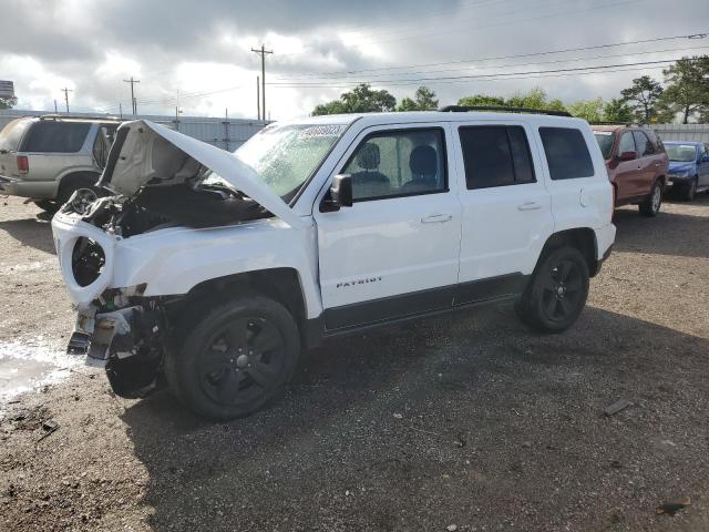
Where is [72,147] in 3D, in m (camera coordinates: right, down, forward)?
(-5.15, -2.16, 10.52)

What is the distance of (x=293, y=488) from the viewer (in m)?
3.08

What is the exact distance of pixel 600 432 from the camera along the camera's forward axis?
366cm

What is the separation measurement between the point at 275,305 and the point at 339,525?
1.44 m

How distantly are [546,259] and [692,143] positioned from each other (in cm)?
1389

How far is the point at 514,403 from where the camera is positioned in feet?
13.2

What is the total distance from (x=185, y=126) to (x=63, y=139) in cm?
1304

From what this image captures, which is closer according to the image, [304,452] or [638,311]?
[304,452]

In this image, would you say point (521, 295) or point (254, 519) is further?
point (521, 295)

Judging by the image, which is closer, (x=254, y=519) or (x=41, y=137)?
(x=254, y=519)

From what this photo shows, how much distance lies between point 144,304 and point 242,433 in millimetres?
1010

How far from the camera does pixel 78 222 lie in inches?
135

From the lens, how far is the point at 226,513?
2863mm

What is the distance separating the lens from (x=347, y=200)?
11.8 feet

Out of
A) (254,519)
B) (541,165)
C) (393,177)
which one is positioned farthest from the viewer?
(541,165)

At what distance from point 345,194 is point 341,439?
1519mm

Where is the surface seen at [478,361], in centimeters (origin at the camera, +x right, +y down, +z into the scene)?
(102, 79, 477)

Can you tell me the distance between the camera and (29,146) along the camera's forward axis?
10078 mm

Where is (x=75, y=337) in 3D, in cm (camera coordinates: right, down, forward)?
(-168, 43, 346)

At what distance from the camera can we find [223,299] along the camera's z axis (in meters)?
3.61

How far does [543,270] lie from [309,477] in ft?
9.78

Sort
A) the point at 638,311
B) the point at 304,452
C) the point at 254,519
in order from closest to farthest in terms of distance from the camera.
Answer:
the point at 254,519, the point at 304,452, the point at 638,311

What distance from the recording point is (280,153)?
4.33 m
